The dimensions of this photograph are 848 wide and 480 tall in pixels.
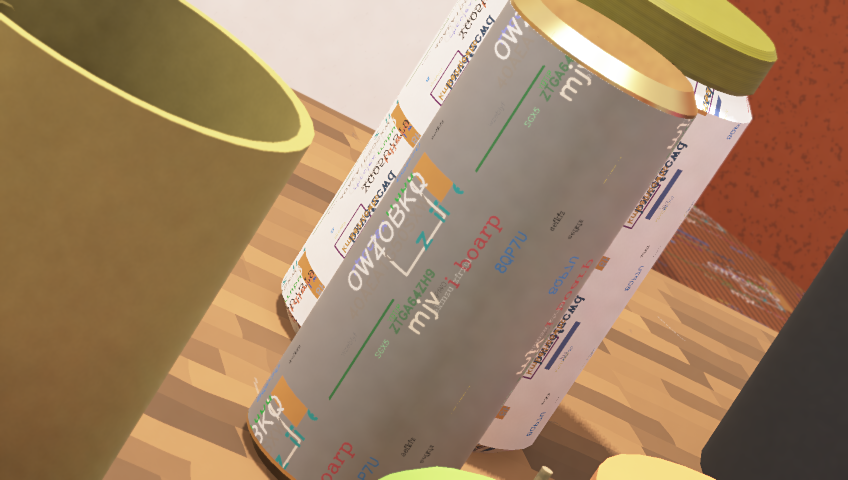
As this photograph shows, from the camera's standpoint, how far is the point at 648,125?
59.3cm

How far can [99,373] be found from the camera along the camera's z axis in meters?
0.464

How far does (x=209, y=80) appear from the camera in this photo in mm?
513

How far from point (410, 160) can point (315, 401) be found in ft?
0.206

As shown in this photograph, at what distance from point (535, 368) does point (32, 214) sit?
11.17 inches

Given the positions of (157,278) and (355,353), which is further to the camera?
(355,353)

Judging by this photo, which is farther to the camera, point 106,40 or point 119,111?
point 106,40

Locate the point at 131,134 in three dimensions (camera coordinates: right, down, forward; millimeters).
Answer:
(-51, -18, 440)

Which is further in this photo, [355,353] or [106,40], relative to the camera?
[355,353]

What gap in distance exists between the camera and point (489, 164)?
0.596 m

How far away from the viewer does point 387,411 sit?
0.612 metres

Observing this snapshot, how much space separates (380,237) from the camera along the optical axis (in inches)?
24.15

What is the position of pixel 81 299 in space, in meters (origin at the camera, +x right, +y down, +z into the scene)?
(-0.061, 0.011, 0.452)

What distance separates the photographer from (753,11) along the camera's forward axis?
427.3 centimetres

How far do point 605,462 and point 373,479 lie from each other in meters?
0.057

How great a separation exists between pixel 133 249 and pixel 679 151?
0.265 metres

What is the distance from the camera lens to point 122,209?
1.462 ft

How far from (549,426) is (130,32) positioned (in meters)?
0.298

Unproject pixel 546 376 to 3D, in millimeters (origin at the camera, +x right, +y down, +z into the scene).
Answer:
(34, 38, 710)

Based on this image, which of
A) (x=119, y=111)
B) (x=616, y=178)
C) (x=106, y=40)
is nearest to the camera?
(x=119, y=111)

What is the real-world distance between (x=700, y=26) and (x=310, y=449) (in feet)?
0.517

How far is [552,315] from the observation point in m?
0.616

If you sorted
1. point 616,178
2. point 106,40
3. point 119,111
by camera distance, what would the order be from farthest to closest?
point 616,178 → point 106,40 → point 119,111
